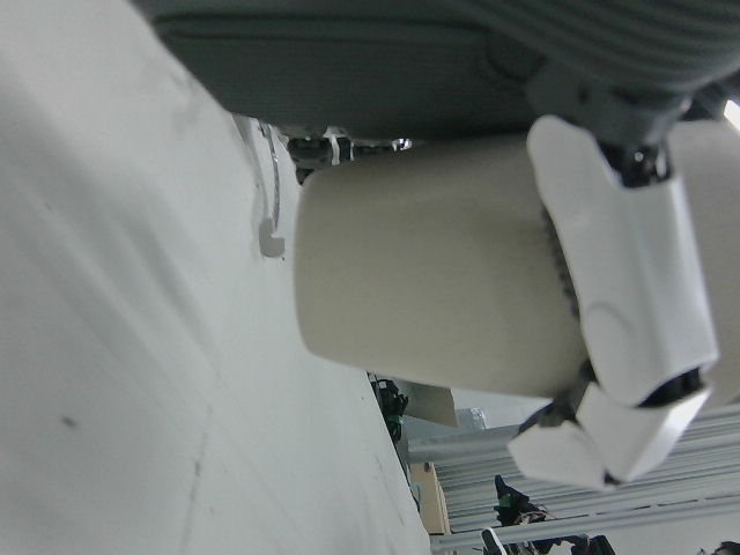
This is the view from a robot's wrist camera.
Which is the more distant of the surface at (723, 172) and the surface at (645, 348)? The surface at (723, 172) is deeper.
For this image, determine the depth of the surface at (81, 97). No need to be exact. Estimated at 24 cm.
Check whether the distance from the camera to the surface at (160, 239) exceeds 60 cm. no
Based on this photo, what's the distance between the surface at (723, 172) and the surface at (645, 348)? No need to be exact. They're about 4 cm apart.
